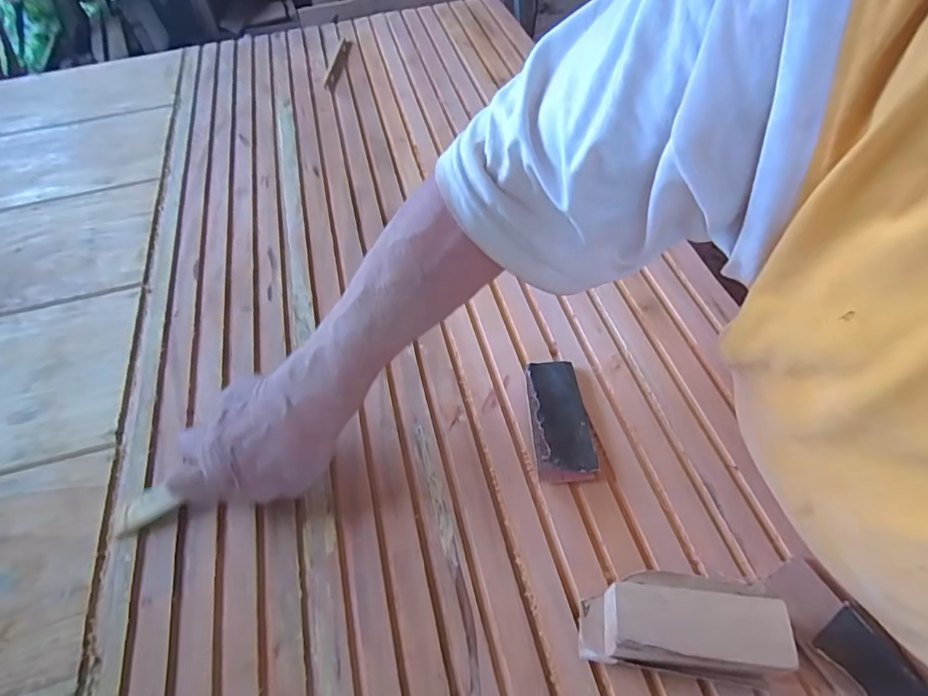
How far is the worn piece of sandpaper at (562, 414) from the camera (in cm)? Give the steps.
Edge pixels: (553, 361), (570, 483)
Real size ≈ 10.8 cm
Apparent size = sqrt((570 - 553)^2 + (483 - 361)^2) = 123 px
Focal length ≈ 510 px
Distance from the camera = focal length * real size / apparent size = 510 * 10.8 / 123 = 44.8 cm
